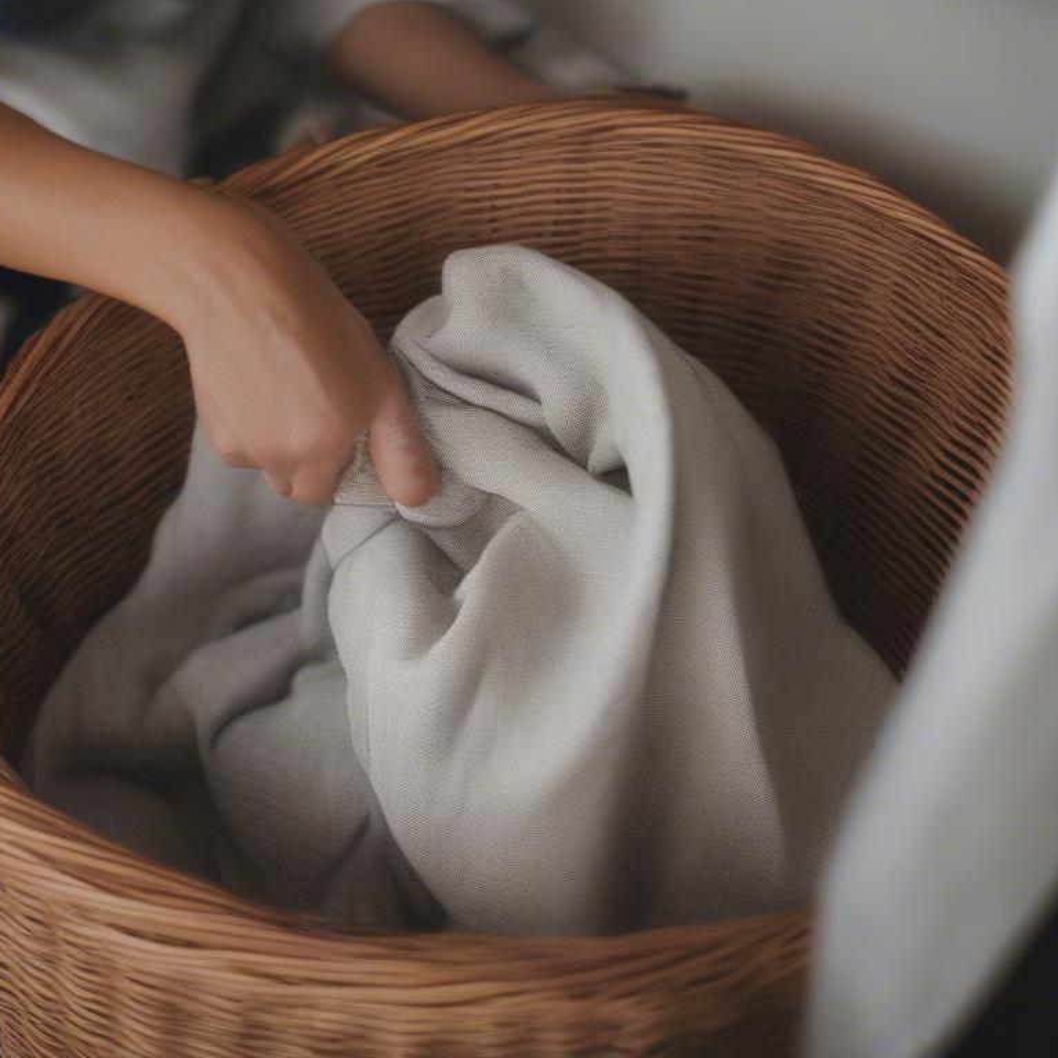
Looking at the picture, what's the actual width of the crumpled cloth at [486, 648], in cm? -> It measures about 38.5 centimetres.
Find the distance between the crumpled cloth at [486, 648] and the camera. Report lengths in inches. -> 38.4 inches or so.
